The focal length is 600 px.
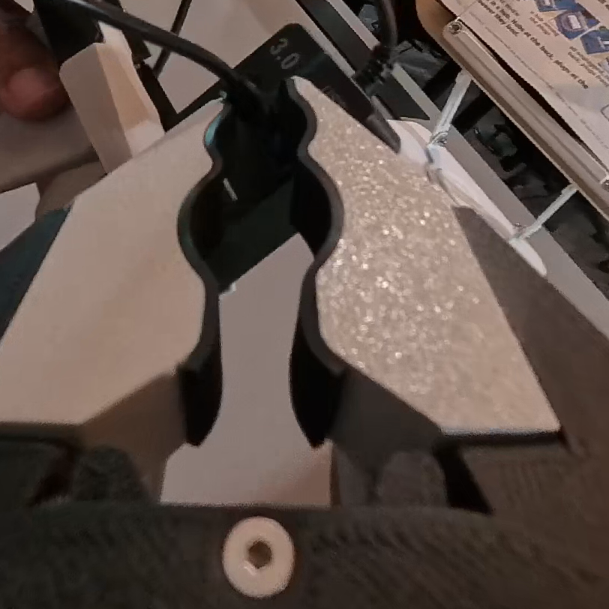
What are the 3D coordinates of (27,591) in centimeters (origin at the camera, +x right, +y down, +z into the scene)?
(-2.2, 2.1, 5.4)

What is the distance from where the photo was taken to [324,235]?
0.333 feet

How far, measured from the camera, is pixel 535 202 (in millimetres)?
3527

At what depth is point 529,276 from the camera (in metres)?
0.086

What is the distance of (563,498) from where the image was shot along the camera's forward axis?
67 millimetres

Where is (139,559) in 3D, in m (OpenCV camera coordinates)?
(-0.014, 0.019, 0.056)

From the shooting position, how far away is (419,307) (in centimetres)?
8.1

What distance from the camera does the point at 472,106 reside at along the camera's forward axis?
86.78 inches

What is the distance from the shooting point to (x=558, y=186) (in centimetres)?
241.6

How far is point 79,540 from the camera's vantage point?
5.7 cm

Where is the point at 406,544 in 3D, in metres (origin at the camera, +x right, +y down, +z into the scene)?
(0.008, 0.018, 0.059)

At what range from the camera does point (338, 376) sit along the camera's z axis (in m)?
0.075
